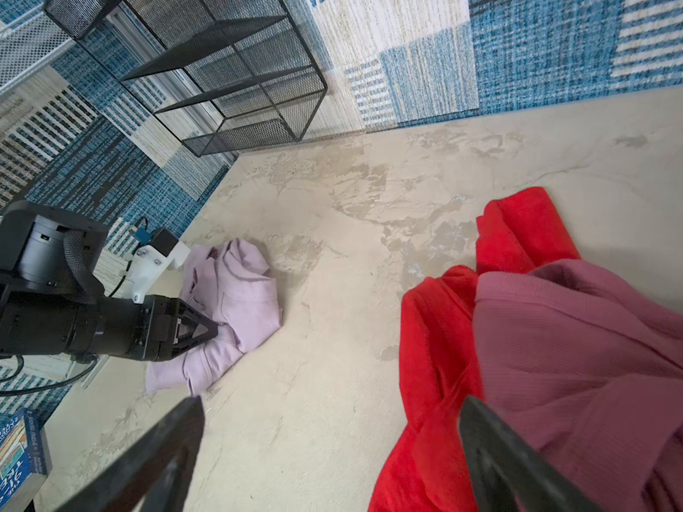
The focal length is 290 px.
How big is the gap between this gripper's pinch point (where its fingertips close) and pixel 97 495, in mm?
59

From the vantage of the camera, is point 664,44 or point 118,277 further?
point 118,277

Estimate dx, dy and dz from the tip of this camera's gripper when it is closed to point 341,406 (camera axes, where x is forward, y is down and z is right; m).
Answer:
(0.191, 0.089, 0.004)

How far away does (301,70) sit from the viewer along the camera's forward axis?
1.574 feet

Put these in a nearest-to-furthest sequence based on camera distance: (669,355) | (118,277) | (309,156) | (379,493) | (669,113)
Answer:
(669,355) → (379,493) → (669,113) → (309,156) → (118,277)

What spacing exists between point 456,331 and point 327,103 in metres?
0.485

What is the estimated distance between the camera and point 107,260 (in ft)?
2.023

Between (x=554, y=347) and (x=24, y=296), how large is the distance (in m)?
0.386

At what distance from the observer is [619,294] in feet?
0.575

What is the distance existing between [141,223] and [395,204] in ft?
1.982

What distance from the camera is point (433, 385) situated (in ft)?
0.552

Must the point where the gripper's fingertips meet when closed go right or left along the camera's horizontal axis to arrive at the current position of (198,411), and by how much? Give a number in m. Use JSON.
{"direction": "left", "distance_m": 0.041}

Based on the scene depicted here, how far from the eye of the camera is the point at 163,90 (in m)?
0.665

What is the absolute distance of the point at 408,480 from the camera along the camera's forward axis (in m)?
0.182

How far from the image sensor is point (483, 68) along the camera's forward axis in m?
0.395

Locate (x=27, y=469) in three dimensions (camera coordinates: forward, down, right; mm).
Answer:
(422, 304, -476)

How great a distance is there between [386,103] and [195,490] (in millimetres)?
567

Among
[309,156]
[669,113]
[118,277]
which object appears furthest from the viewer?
[118,277]

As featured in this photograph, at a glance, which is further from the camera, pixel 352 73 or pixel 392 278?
pixel 352 73

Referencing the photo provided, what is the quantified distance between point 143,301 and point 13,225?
0.410 feet

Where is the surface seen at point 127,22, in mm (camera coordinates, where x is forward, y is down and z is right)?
(568, -448, -438)

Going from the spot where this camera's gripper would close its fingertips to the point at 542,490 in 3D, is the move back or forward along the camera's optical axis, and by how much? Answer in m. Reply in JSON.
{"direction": "back", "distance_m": 0.032}

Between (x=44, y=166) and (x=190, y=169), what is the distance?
10.90 inches

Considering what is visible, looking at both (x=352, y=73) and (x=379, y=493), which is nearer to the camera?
(x=379, y=493)

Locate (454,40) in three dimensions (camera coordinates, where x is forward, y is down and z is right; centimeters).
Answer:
(38.4, -26.7, 14.8)

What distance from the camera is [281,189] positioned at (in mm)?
561

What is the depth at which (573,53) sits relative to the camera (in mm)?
345
